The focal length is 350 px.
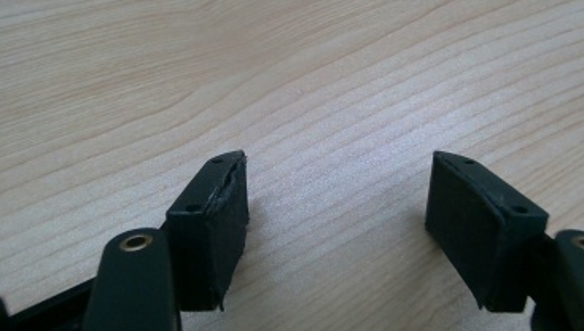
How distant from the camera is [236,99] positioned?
5.23 inches

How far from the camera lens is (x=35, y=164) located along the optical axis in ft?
0.398

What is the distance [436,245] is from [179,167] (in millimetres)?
87

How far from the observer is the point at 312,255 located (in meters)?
0.103

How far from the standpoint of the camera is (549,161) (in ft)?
0.377

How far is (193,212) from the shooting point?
65 mm

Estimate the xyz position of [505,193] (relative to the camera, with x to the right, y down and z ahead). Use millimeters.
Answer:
(44, 6, 70)

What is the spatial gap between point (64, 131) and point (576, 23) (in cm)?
21.8

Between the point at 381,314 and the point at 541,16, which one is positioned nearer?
the point at 381,314

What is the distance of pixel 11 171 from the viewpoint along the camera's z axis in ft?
0.396

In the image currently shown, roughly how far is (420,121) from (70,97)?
0.134 m

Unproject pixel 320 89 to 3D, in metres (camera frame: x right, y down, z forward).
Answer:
(0.011, -0.029, 0.134)

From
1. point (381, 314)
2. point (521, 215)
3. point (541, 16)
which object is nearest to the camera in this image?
point (521, 215)

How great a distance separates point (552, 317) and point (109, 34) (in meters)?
0.179

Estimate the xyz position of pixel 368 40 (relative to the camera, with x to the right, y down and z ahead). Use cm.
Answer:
(3.3, -5.4, 14.7)

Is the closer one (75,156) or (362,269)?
(362,269)

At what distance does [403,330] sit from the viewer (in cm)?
9.2

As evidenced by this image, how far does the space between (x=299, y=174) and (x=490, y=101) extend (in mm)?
79

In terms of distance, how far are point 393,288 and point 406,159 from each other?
0.043 meters

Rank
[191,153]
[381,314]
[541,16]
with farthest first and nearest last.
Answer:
[541,16]
[191,153]
[381,314]

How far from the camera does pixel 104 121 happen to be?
0.130m

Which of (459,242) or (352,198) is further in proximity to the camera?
(352,198)

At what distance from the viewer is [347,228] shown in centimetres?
10.6
